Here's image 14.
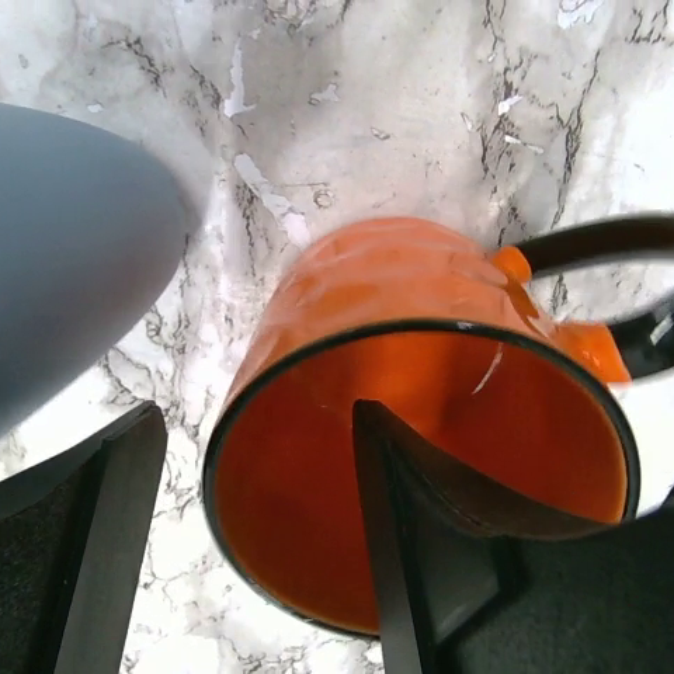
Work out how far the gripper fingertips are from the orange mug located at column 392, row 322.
~6 cm
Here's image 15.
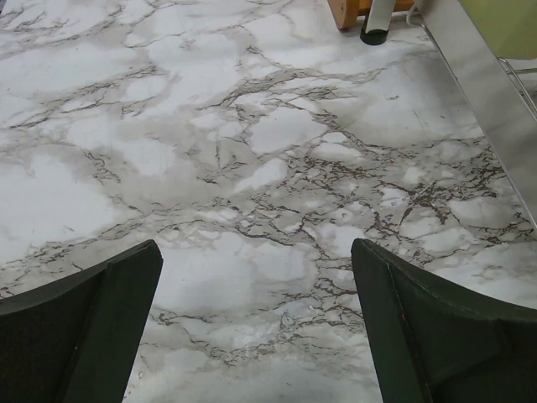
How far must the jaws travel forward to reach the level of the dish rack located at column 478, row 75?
~8 cm
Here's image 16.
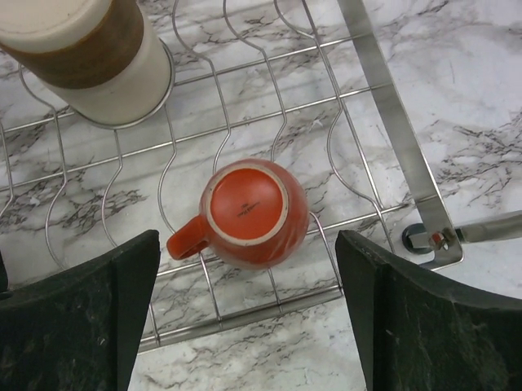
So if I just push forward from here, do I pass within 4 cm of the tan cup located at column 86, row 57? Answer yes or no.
No
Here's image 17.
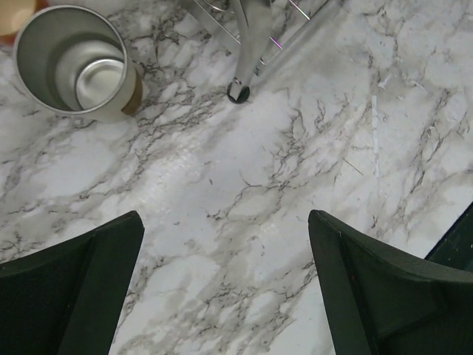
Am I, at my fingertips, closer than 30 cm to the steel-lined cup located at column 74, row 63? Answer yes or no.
Yes
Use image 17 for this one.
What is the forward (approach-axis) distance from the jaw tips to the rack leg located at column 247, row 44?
~9 cm
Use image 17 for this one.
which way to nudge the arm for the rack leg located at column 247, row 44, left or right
Right
